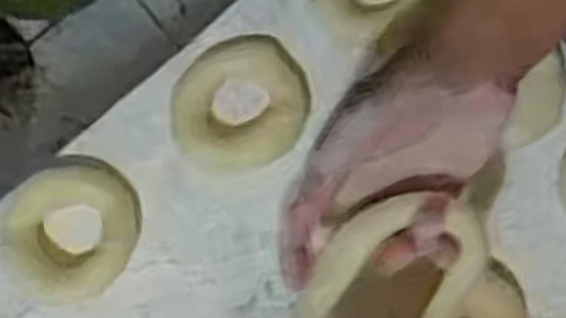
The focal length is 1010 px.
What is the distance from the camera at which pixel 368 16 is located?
566mm

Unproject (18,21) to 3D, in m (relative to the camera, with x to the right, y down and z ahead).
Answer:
(-0.362, -0.190, 1.455)

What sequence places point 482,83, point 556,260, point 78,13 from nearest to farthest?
point 482,83, point 556,260, point 78,13

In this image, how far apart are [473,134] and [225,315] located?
0.180m

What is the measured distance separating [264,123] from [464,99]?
0.472 feet

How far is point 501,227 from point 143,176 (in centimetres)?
19.9

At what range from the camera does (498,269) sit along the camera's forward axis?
1.725ft

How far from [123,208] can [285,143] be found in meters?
0.095

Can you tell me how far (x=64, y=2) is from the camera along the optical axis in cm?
145.7

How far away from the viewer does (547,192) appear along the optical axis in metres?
0.544

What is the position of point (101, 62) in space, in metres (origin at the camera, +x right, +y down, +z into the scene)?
(-0.261, -0.141, 1.511)

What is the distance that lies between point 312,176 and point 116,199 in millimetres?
156

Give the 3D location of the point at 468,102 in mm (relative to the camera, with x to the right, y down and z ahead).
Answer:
(85, -26, 456)

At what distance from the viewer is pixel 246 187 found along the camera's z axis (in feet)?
1.849

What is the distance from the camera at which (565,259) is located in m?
0.539

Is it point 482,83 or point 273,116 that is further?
point 273,116

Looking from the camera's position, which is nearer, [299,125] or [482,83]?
[482,83]

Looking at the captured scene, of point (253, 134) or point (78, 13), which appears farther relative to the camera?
point (78, 13)

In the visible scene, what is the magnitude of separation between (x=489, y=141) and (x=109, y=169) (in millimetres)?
217

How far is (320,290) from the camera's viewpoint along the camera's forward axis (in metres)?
0.464

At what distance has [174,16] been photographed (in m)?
1.528

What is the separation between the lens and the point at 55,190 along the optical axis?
1.881ft

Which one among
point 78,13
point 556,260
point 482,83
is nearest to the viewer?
point 482,83
